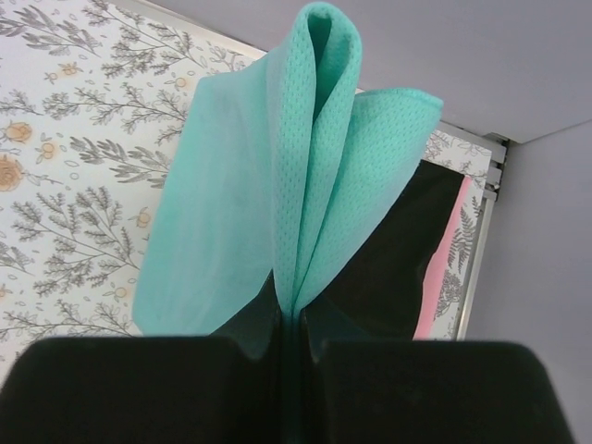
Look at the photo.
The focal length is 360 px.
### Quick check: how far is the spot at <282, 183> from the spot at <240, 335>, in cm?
4cm

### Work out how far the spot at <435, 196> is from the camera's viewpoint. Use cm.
36cm

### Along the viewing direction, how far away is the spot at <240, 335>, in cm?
8cm

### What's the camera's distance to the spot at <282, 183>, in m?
0.09m

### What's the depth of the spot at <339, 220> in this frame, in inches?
4in

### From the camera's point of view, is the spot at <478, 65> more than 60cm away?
no

